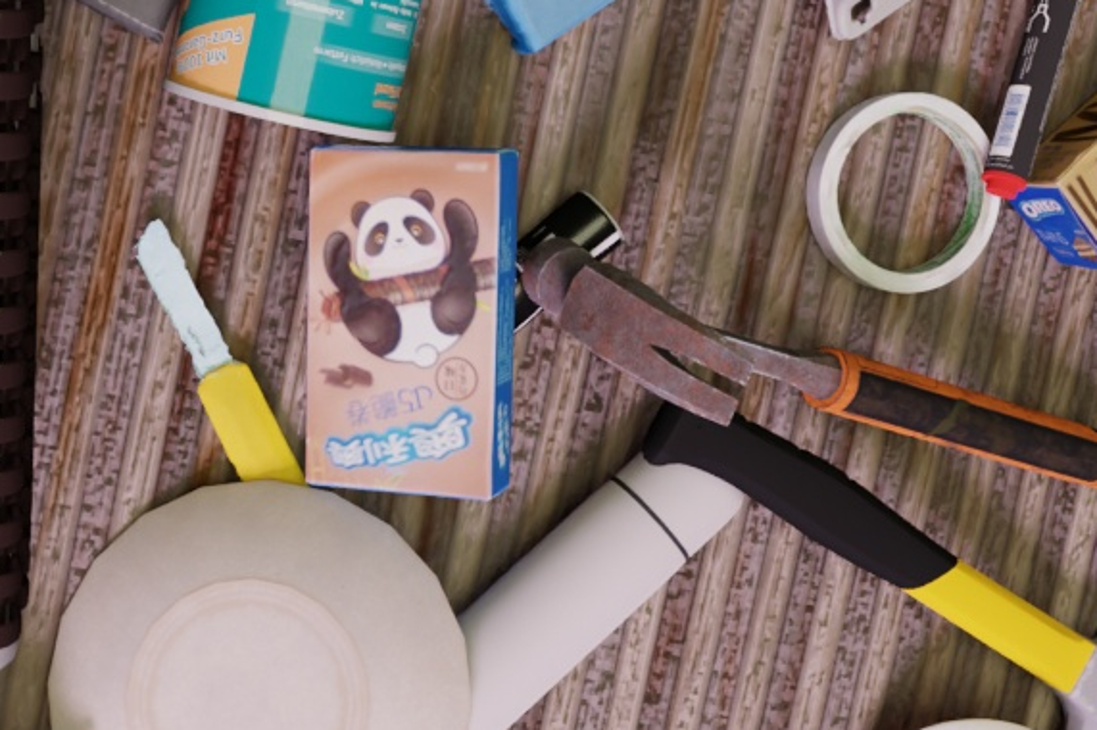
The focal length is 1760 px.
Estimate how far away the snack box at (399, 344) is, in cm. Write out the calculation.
Edge pixels: (414, 148), (406, 494)
Actual size: about 15.2 cm
Apparent size = sqrt((414 - 406)^2 + (494 - 148)^2) = 346 px
Distance from the camera = focal length * actual size / apparent size = 1760 * 15.2 / 346 = 77.3 cm
